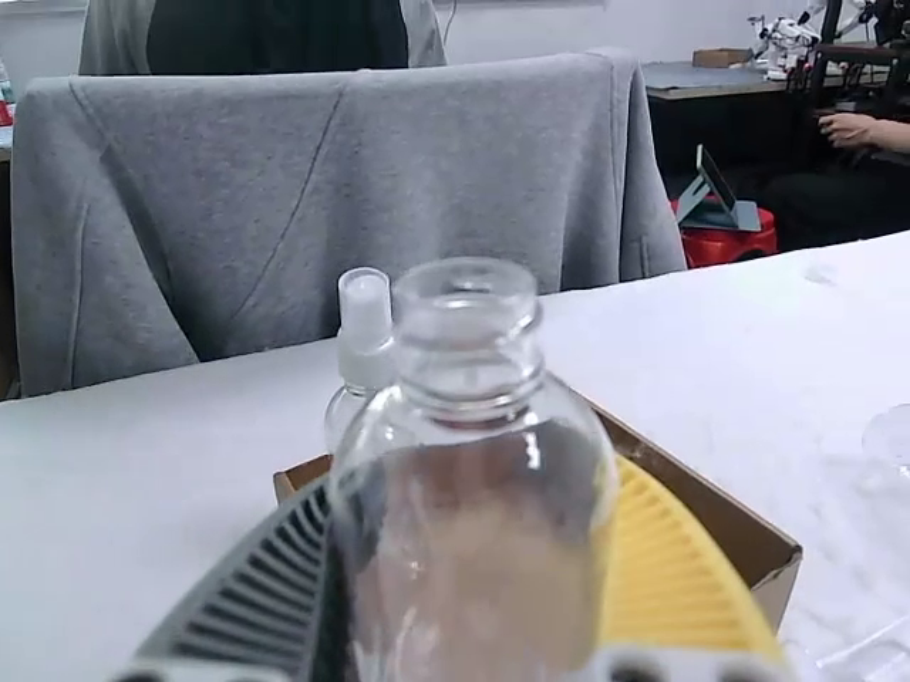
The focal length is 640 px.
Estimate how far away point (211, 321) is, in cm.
46.8
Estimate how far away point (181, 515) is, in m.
0.342
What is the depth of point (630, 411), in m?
0.401
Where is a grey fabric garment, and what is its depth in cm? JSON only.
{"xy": [194, 213], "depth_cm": 42.5}
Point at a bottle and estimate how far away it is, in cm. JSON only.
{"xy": [364, 297], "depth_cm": 23.6}
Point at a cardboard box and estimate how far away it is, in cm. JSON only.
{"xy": [721, 57], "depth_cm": 173.1}
